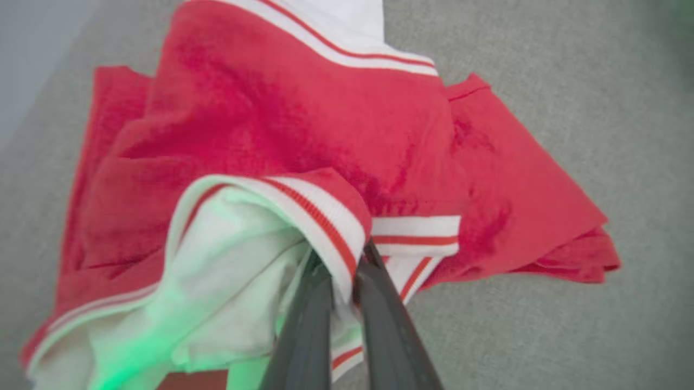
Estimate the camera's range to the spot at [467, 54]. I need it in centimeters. 16.4 centimeters
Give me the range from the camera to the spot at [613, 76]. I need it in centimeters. 18.0 centimeters
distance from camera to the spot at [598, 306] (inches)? 6.2 inches
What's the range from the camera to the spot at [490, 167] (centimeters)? 14.1 centimeters
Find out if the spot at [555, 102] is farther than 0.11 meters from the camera Yes
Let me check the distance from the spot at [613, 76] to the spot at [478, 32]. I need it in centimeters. 10.8 centimeters
